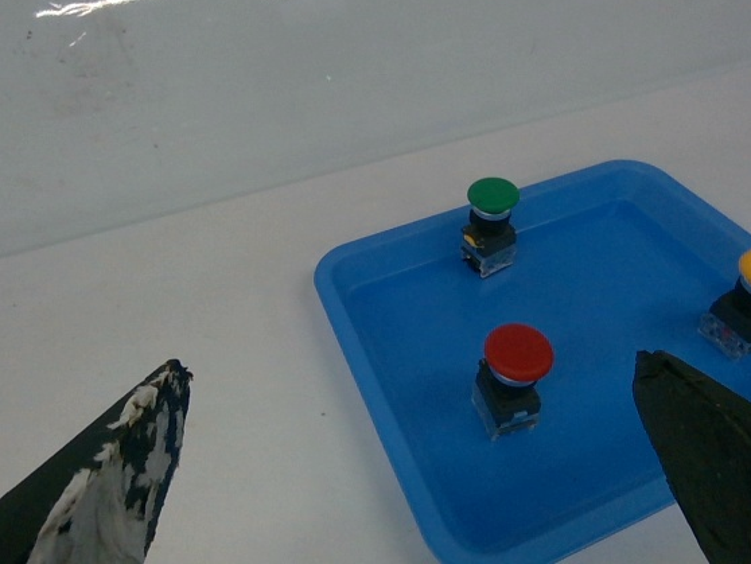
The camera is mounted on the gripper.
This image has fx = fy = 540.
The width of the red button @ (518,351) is 37 mm.
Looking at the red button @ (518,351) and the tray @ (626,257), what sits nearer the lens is the red button.
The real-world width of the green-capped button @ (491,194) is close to 37 mm.
